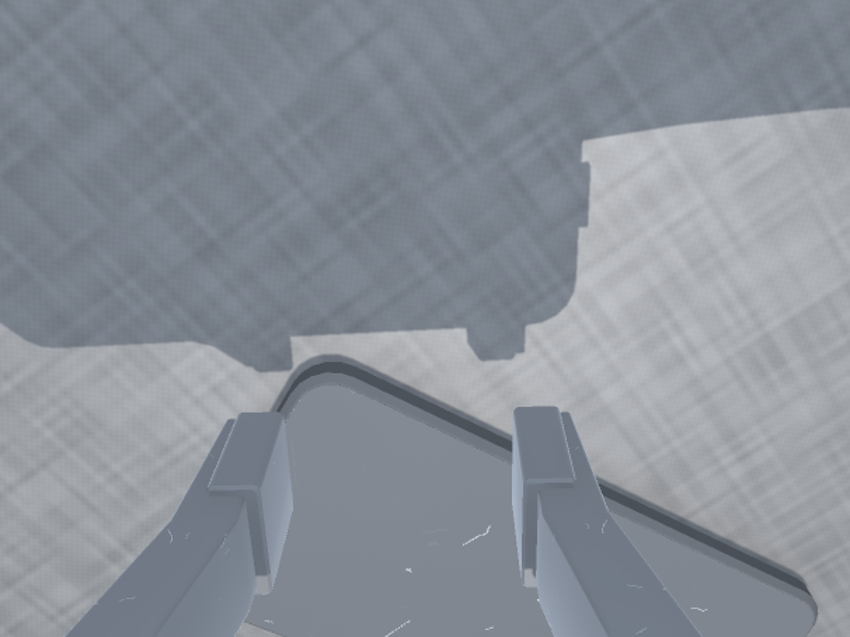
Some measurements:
1. what's the in-plane offset to the phone from the tool tip's line
Options: right: 0.8 centimetres; down: 4.4 centimetres | right: 0.8 centimetres; up: 4.4 centimetres
right: 0.8 centimetres; down: 4.4 centimetres
2. Before approaching the spot at pixel (309, 623), how far must I move horizontally and vertically to be lined up?
Options: left: 2.5 centimetres; up: 6.7 centimetres | right: 2.5 centimetres; down: 6.7 centimetres | right: 2.5 centimetres; up: 6.7 centimetres | left: 2.5 centimetres; down: 6.7 centimetres
left: 2.5 centimetres; down: 6.7 centimetres
3. fingertips—the spot at pixel (250, 397) distance?
Options: 17.8 centimetres | 5.4 centimetres | 11.9 centimetres | 8.0 centimetres
5.4 centimetres
4. How big is the sideways gap from the hand to the spot at pixel (652, 369), and which way?
Options: right: 5.5 centimetres | left: 5.5 centimetres
right: 5.5 centimetres
